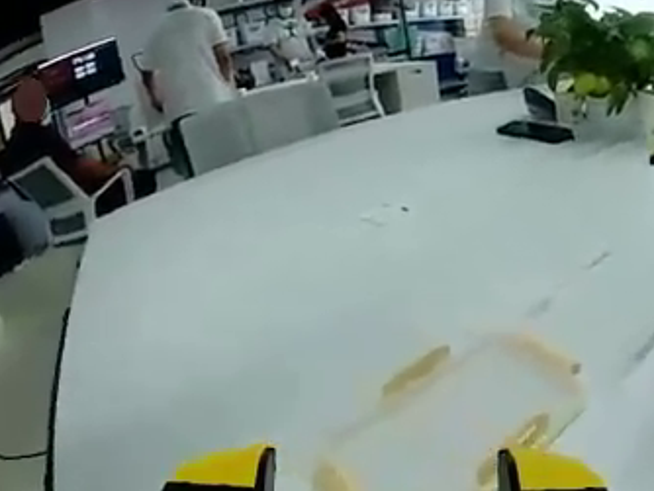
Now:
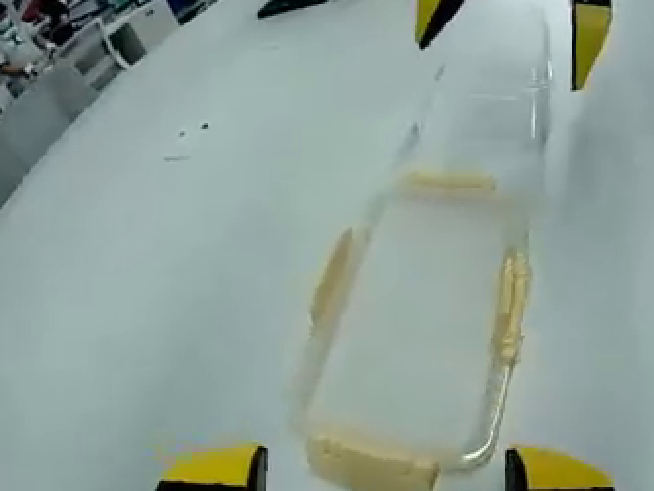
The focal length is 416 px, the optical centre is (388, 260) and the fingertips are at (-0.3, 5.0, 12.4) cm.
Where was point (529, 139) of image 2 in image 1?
[630, 349]
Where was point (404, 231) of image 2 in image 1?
[486, 371]
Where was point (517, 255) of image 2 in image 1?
[550, 423]
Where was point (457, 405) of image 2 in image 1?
out of view
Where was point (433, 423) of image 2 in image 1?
out of view
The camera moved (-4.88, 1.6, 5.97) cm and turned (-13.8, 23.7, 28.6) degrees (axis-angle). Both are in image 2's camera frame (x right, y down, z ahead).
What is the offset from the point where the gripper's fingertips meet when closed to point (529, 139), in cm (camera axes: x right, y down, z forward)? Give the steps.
Same point in image 1: (630, 349)
Lens distortion: too large to triangulate
Depth by eye ≈ 29.6 cm
Right of the camera ≈ 10.9 cm
Down from the camera ≈ -9.2 cm
Offset = (right, down, depth) - fingertips = (10.9, -9.2, 29.6) - (-0.3, 5.0, 12.4) = (11.2, -14.2, 17.2) cm
Is that point where the fingertips would close? no
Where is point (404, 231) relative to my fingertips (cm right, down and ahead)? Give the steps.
Same point in image 1: (486, 371)
Lens distortion: too large to triangulate
Depth by eye ≈ 26.8 cm
Right of the camera = (x - centre x) × depth / focal length = (404 - 388) × 26.8 / 416 = 1.0 cm
Down from the camera = (y - centre y) × depth / focal length = (231 - 260) × 26.8 / 416 = -1.9 cm
Offset = (right, down, depth) - fingertips = (1.0, -1.9, 26.8) - (-0.3, 5.0, 12.4) = (1.3, -6.9, 14.4) cm
Is that point where the fingertips would close? no
